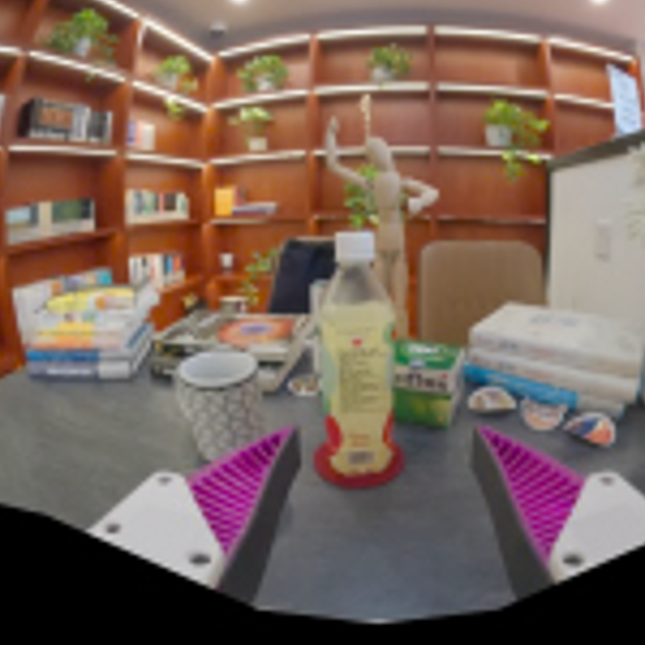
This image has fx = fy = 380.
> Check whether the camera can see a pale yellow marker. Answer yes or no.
no
